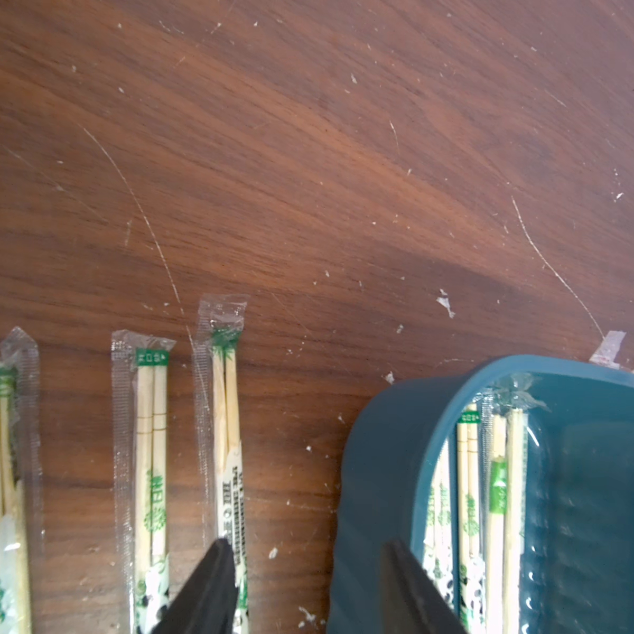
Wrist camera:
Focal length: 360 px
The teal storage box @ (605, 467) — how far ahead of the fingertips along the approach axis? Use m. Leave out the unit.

0.09

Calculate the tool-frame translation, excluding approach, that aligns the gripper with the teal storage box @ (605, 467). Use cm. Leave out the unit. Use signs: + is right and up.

(17, -6)

